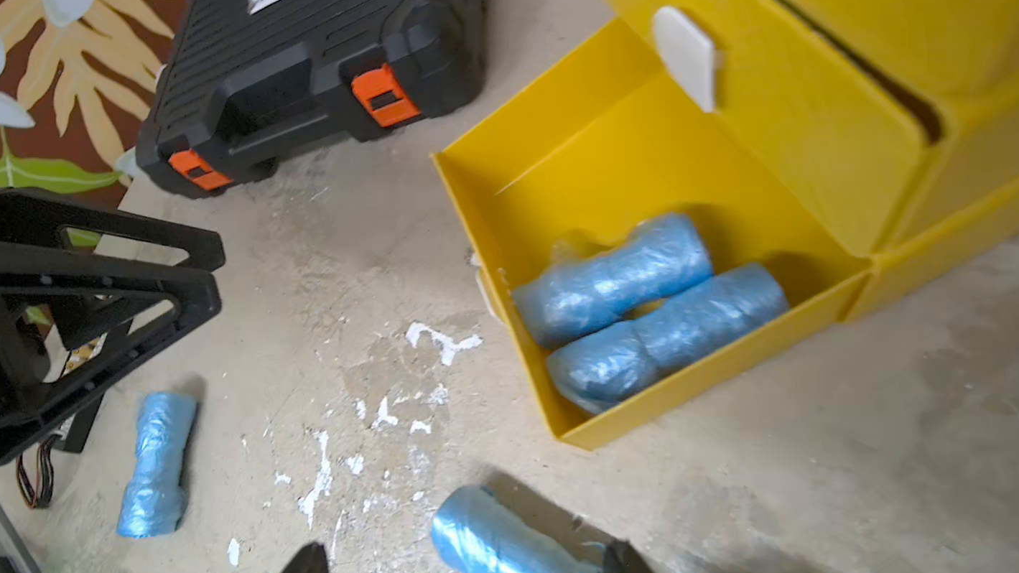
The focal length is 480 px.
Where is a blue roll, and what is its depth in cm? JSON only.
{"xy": [581, 297], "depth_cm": 25.7}
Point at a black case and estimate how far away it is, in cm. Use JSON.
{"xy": [279, 75], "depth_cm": 42.7}
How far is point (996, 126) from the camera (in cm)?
11.5
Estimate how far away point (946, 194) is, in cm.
14.0
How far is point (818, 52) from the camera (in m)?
0.133
